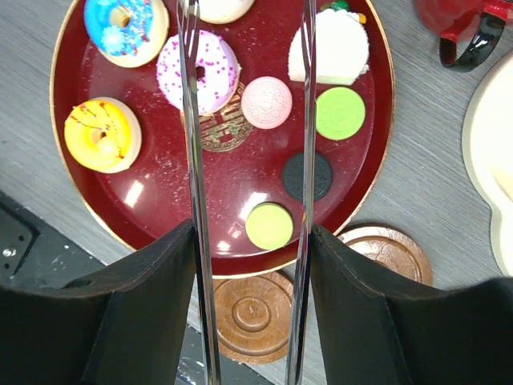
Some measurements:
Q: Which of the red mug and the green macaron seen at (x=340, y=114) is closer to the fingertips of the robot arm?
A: the green macaron
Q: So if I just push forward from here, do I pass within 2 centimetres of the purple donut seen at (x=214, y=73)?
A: no
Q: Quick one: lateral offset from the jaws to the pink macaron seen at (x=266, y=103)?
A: 1.0 centimetres right
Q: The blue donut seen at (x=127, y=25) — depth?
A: about 26.0 centimetres
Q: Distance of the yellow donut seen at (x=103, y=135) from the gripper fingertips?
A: about 20.0 centimetres
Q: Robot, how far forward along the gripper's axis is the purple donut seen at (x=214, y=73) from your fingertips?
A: about 15.2 centimetres
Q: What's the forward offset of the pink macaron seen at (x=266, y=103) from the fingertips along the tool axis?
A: about 15.4 centimetres
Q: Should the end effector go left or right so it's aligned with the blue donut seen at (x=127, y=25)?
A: left
